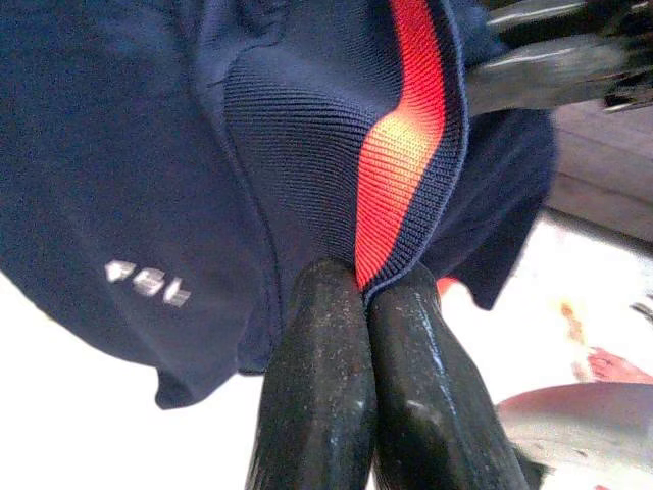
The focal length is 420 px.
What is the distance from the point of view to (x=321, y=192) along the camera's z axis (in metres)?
0.090

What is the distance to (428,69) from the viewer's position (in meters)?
0.081

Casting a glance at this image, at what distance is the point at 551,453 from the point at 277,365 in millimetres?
400

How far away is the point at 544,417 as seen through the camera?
14.53 inches

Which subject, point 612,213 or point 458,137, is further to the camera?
point 612,213

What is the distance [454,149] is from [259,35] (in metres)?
0.078

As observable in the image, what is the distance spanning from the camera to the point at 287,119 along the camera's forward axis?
0.305ft

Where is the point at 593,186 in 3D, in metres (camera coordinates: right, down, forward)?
(0.612, -0.137, 0.947)

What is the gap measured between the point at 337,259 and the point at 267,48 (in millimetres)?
71

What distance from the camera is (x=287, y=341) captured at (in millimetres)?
64

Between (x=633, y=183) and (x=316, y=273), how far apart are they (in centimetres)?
107.6

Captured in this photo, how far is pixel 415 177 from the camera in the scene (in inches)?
2.88

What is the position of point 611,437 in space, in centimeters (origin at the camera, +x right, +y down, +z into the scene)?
(21.4, 14.5, 31.0)

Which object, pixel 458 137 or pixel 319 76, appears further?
pixel 319 76

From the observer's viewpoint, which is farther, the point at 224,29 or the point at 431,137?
the point at 224,29

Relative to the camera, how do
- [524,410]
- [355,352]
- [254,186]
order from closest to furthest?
1. [355,352]
2. [254,186]
3. [524,410]

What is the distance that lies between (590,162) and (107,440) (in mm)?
1066

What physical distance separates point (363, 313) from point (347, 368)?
0.50 inches

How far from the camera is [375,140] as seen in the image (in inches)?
3.07

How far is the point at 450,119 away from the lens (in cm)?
7.5

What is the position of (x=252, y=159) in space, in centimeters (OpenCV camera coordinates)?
(-2.0, -2.2, 10.8)

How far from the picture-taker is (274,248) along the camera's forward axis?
124 millimetres

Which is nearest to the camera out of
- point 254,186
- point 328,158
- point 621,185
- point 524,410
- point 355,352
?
point 355,352
